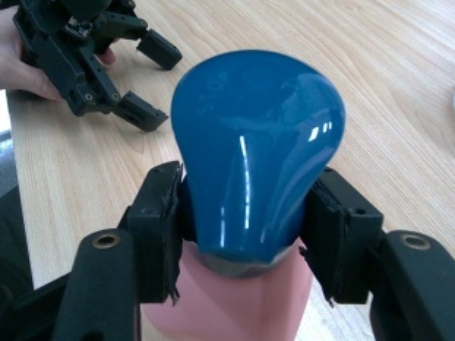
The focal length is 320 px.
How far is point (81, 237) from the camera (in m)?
0.23
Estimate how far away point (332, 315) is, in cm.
19.0
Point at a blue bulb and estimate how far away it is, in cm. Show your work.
Pixel: (258, 114)
Edge pixels: (186, 171), (340, 139)
Span in the image = sqrt((340 - 186)**2 + (171 - 139)**2) = 157 px
Real span ~ 3.9 cm
Depth = focal length * real span / span in the image = 320 * 3.9 / 157 = 7.9 cm
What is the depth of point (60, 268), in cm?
21.3
